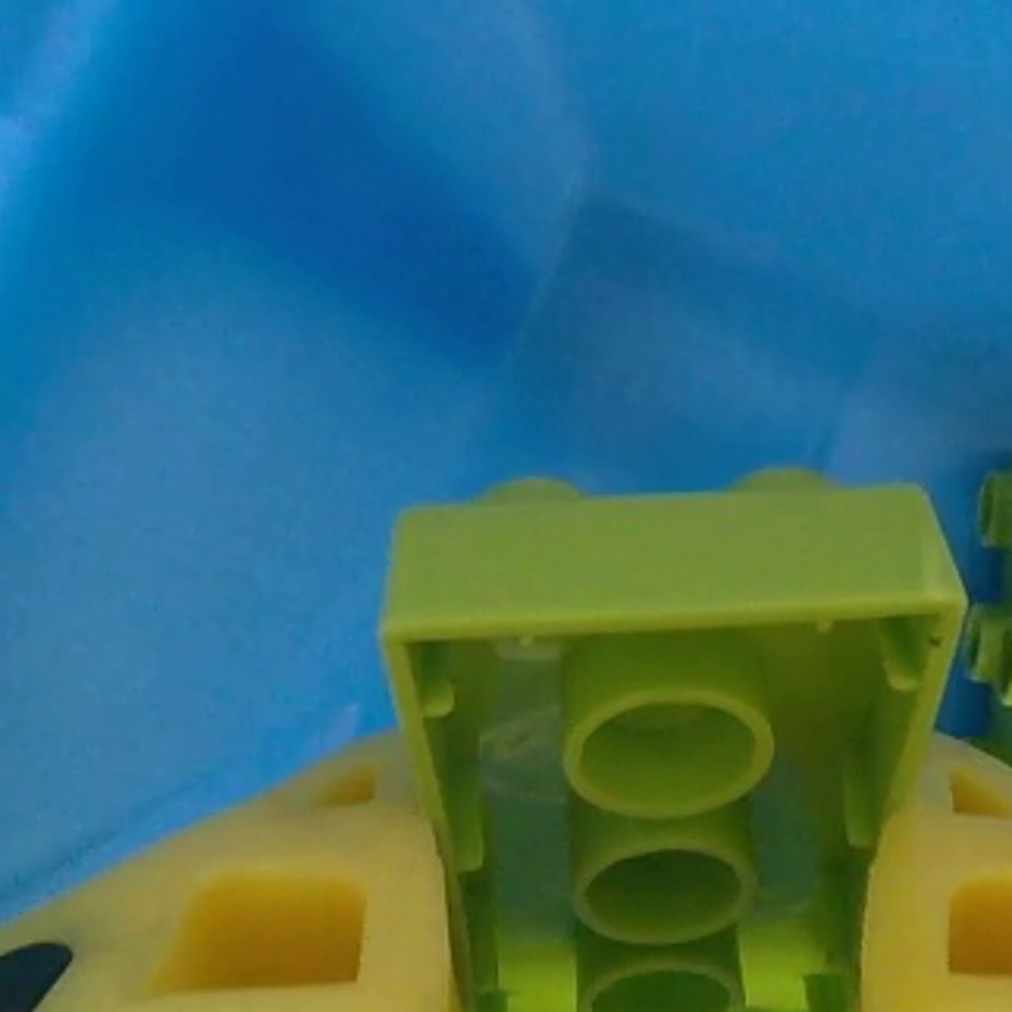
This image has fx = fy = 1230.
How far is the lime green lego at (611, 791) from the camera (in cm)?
7.1
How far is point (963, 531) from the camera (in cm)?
15.0
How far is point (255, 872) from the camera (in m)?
0.07
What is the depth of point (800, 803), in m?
0.08
